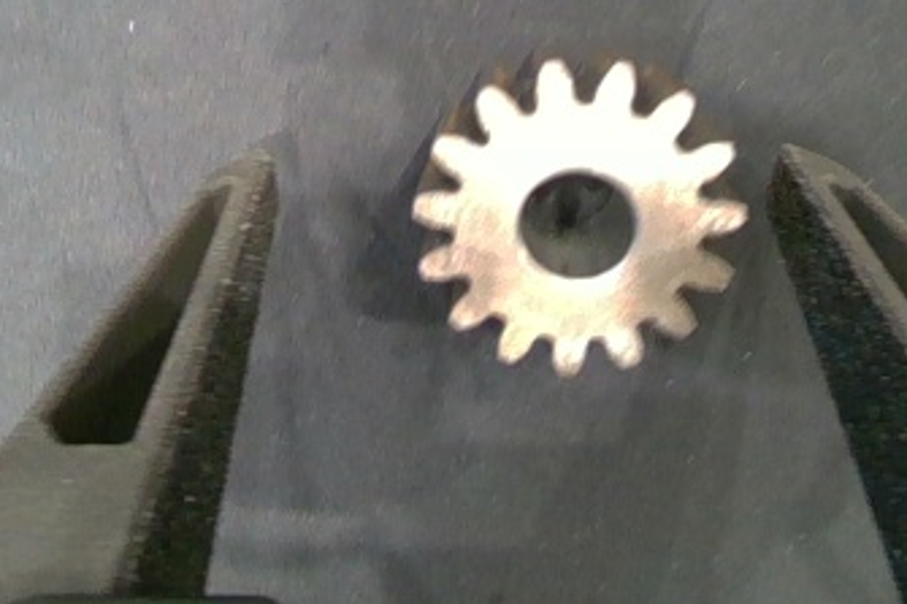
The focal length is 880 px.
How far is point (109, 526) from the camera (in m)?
0.069
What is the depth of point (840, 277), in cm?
10.1
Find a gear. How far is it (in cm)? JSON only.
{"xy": [588, 142], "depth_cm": 11.5}
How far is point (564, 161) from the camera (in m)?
0.116
